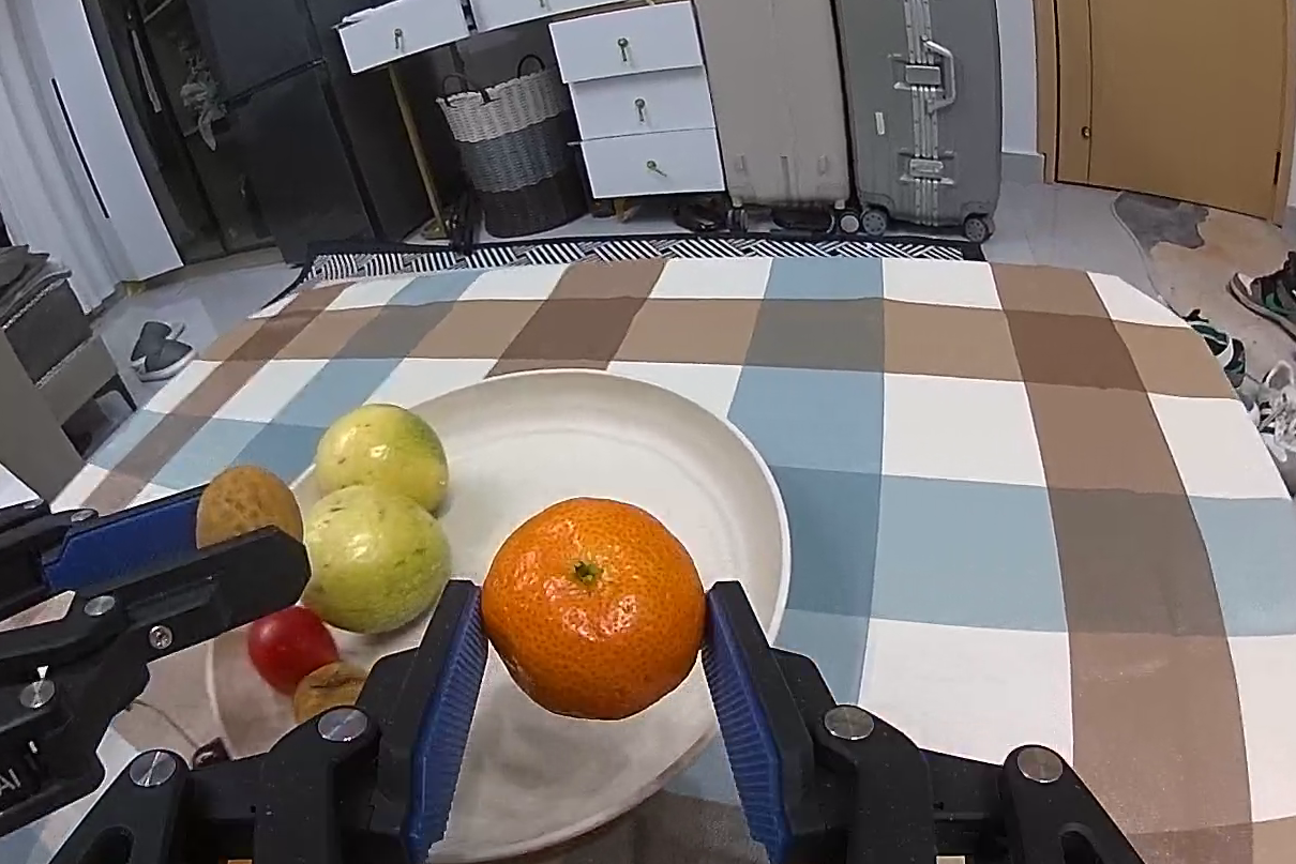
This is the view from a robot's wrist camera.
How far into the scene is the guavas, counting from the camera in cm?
Depth: 22.8 cm.
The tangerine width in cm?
Something like 4.4 cm.
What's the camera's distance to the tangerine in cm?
Its depth is about 12.1 cm.
